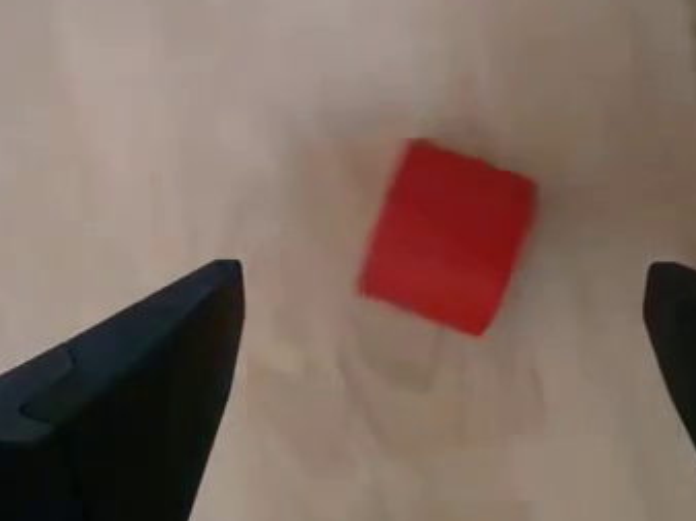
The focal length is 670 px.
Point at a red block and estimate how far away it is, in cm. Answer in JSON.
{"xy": [458, 206], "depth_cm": 14.0}
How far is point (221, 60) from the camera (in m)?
0.160
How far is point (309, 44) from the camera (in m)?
0.156
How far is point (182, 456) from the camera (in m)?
0.084
